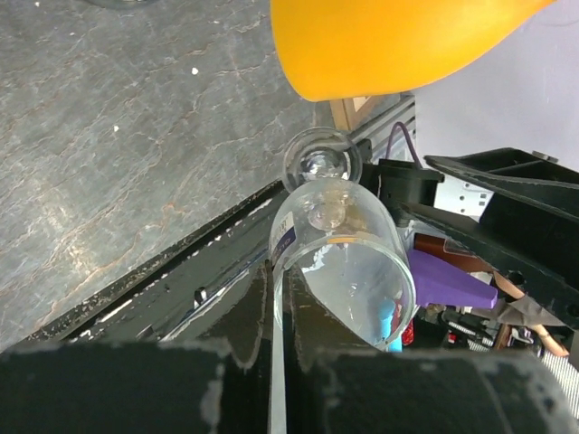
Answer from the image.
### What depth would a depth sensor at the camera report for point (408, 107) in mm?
Point (408, 107) lies at roughly 782 millimeters from the camera.

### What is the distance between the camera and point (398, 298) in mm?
The depth of point (398, 298) is 148 millimeters.

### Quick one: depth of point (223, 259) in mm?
The distance between the lens and point (223, 259) is 448 millimeters.

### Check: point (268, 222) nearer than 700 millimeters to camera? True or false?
True.

